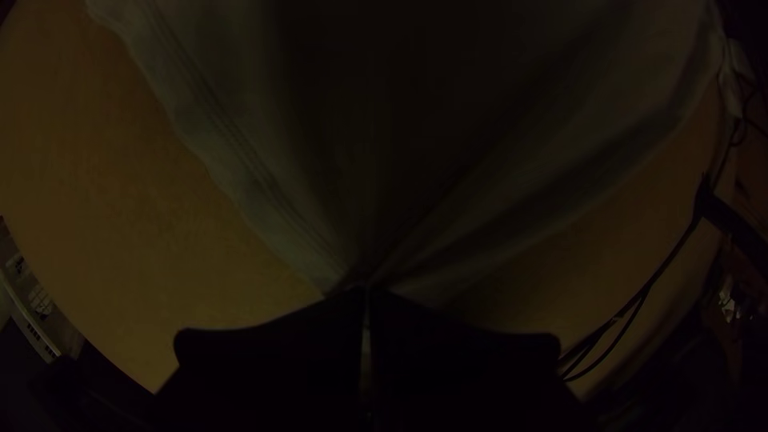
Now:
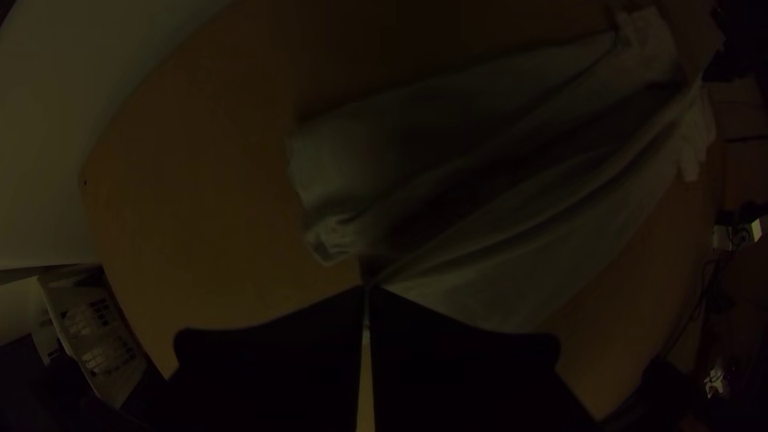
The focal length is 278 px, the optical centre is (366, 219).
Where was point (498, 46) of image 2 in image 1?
out of view
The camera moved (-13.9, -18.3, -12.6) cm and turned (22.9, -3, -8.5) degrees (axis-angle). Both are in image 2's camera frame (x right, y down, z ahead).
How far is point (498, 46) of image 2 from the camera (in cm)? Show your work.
Match in image 1: out of view, so can't triangulate
Depth by eye: about 20.2 cm
